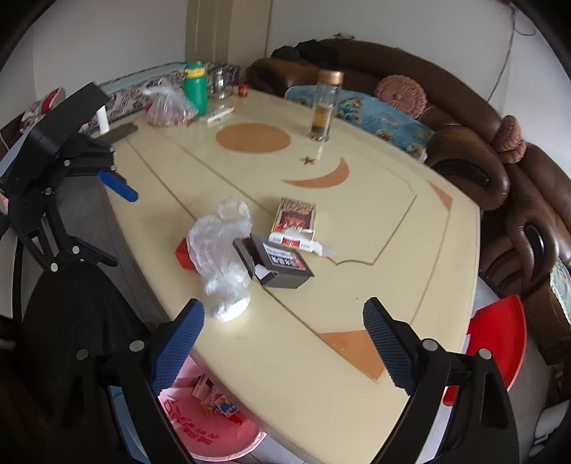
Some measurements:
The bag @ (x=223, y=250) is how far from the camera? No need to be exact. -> 23 centimetres.
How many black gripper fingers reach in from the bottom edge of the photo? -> Two black gripper fingers reach in from the bottom edge.
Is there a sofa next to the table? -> Yes, a dark brown one.
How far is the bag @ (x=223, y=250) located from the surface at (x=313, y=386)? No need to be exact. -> 18 centimetres.
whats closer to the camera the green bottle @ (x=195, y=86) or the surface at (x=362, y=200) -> The surface at (x=362, y=200).
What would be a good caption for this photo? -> A gripper's view of a cream table with small boxes and crumpled plastic on it, in a living room.
